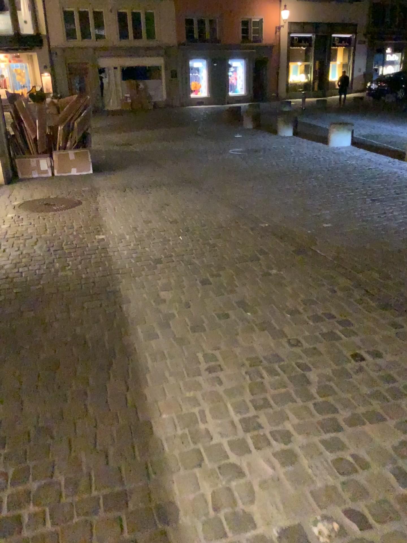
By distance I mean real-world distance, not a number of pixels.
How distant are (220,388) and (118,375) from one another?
0.51 m

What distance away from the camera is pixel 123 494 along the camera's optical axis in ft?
5.18

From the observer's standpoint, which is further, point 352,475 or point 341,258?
point 341,258

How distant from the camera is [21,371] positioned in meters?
2.29

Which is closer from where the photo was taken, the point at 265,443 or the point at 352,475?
the point at 352,475

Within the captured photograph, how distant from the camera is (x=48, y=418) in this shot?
1.95m

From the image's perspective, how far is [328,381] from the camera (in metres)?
2.16

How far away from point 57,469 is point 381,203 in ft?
14.3

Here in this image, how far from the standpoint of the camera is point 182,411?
1981 mm

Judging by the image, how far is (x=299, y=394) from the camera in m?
2.07

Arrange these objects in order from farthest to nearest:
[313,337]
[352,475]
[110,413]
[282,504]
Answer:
[313,337] > [110,413] > [352,475] > [282,504]

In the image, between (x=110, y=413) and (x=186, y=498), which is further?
(x=110, y=413)

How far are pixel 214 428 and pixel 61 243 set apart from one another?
8.97 feet

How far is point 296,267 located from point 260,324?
38.2 inches

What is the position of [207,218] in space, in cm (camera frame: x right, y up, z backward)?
(5, 50, -476)

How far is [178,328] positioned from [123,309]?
0.44 metres

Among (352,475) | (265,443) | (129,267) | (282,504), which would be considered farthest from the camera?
(129,267)

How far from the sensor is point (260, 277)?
3.34 meters

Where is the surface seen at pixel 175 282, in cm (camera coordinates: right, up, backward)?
(-19, -12, -328)

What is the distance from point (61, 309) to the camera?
290 cm

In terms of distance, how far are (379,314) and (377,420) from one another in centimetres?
101

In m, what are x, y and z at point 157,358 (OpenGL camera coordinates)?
(-0.24, -0.49, -2.38)

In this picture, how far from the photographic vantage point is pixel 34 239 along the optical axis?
13.9ft
